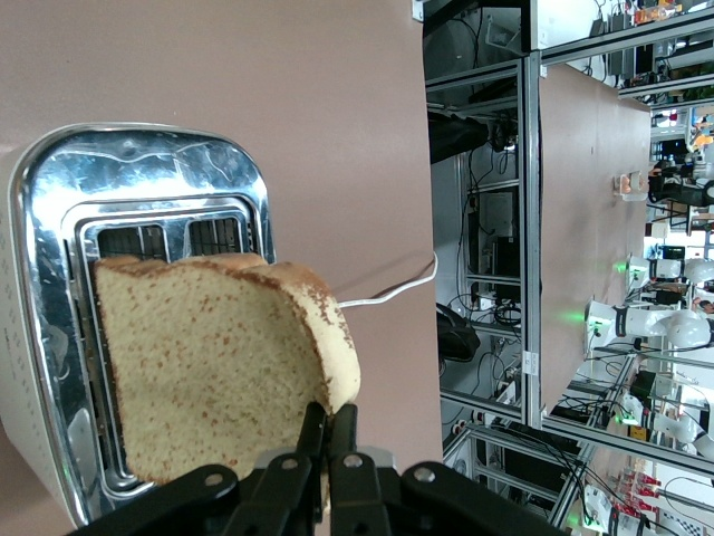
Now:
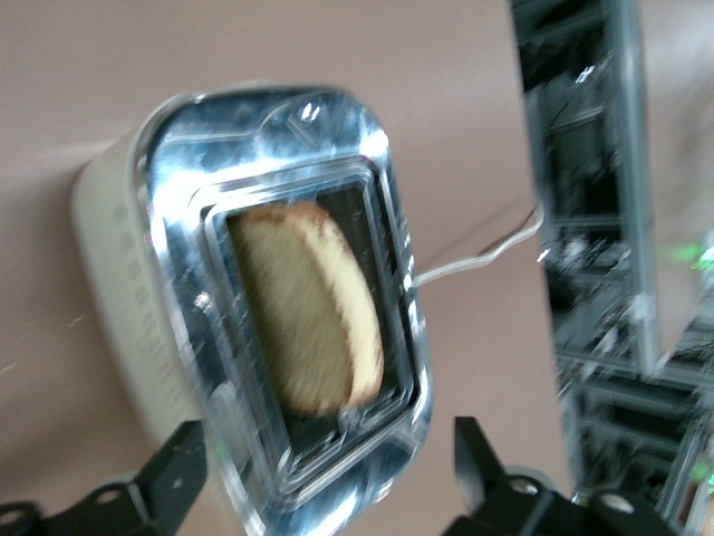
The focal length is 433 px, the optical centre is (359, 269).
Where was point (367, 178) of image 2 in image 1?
[242, 216]
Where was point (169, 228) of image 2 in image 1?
[41, 234]
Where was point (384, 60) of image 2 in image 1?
[301, 113]
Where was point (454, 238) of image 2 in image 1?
[351, 279]
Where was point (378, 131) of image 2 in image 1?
[258, 178]
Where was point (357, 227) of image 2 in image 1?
hidden
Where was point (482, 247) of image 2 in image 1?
[378, 290]
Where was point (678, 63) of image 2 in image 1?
[573, 154]
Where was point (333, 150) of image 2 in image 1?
[211, 189]
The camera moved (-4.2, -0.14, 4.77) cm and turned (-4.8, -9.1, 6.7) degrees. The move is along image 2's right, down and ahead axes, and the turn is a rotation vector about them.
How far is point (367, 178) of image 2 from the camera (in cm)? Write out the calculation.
Same point in image 1: (242, 216)
Lens distortion: small
Corrected for the turn = (242, 216) rotated by (4.8, 9.1, -6.7) degrees = (305, 191)
Shift in x = 305 - 367 = -62 px
Pixels from centre = 305 - 359 = -54 px
Depth = (focal length · move right - pixels from centre · move ahead) / shift = (433 · (-4.2) - (-54) · 4.77) / (-62) = (-1818.6 - (-257.58)) / (-62) = -1561.02 / (-62) = 25.2 cm
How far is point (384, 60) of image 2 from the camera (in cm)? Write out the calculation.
Same point in image 1: (301, 113)
Lens distortion: small
Corrected for the turn = (301, 113) rotated by (4.8, 9.1, -6.7) degrees = (349, 77)
Shift in x = 349 - 384 = -35 px
Pixels from centre = 349 - 359 = -10 px
Depth = (focal length · move right - pixels from centre · move ahead) / shift = (433 · (-4.2) - (-10) · 4.77) / (-35) = (-1818.6 - (-47.7)) / (-35) = -1770.9 / (-35) = 50.6 cm
